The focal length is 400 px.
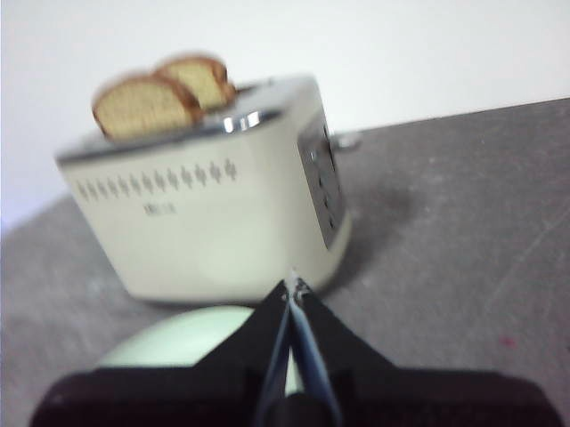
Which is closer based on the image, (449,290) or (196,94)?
(449,290)

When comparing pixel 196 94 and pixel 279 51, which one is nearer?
pixel 196 94

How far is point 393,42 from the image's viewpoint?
67.9 centimetres

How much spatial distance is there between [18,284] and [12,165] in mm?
602

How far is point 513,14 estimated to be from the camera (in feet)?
2.011

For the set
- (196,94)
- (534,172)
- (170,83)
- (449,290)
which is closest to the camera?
(170,83)

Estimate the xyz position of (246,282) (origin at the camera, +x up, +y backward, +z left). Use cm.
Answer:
(-6.3, -36.0, 4.1)

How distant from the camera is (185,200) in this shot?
1.083 ft

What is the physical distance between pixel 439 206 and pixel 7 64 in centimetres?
97.0

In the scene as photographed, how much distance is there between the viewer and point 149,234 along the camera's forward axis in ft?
1.196

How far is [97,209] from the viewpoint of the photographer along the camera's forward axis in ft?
1.214

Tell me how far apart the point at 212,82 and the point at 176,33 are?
0.462 metres

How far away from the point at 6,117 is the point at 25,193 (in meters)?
0.201

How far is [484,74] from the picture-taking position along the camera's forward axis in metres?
0.667

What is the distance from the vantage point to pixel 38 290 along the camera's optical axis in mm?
553

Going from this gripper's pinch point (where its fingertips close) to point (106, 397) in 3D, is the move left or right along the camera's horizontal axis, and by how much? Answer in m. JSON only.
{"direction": "left", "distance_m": 0.024}

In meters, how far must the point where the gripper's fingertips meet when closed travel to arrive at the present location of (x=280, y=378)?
0.033

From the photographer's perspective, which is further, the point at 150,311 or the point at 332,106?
the point at 332,106

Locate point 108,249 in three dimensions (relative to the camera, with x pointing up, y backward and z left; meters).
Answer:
(-0.037, -0.398, 0.181)

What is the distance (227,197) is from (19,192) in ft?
3.316

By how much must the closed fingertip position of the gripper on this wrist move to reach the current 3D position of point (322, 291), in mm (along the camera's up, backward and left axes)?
(-50, -248, -29)

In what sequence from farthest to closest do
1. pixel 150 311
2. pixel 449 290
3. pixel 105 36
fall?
pixel 105 36 > pixel 150 311 > pixel 449 290

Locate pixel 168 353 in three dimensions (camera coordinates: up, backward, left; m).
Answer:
(-0.120, -0.342, 0.105)

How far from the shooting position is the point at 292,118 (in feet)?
1.017

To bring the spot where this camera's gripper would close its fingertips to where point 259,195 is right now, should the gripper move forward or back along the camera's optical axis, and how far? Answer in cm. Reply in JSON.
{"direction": "forward", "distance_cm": 17.8}

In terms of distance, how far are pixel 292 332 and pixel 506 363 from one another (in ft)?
0.711

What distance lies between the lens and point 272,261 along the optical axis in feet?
1.118
